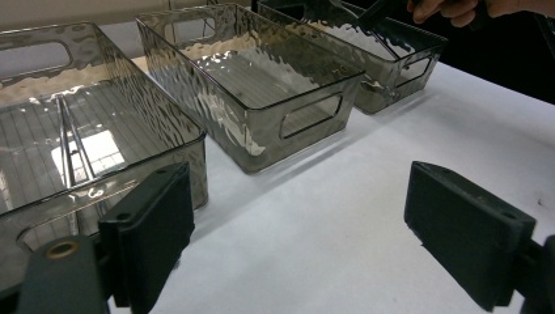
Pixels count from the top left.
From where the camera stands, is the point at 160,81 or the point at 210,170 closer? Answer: The point at 210,170, by the look of it.
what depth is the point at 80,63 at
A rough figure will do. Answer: That's 35 centimeters.
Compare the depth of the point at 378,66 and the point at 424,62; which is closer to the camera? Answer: The point at 378,66 is nearer.
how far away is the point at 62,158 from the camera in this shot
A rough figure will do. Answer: It's 27 centimeters away.
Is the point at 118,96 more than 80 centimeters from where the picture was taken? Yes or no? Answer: no
